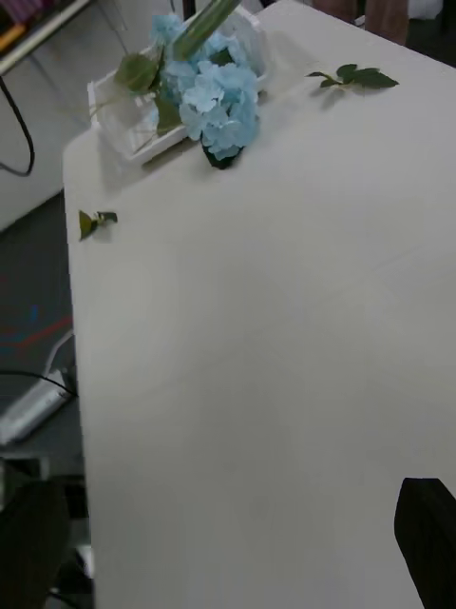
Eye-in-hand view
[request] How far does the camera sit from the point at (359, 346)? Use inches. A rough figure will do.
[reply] Depth: 16 inches.
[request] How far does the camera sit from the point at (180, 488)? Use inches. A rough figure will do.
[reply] Depth: 16 inches.
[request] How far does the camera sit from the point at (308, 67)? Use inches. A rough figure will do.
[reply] Depth: 29 inches.
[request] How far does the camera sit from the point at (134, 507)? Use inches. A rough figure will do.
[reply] Depth: 16 inches.
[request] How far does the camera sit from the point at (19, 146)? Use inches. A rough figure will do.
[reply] Depth: 89 inches.
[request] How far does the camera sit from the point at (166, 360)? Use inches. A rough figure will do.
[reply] Depth: 20 inches.
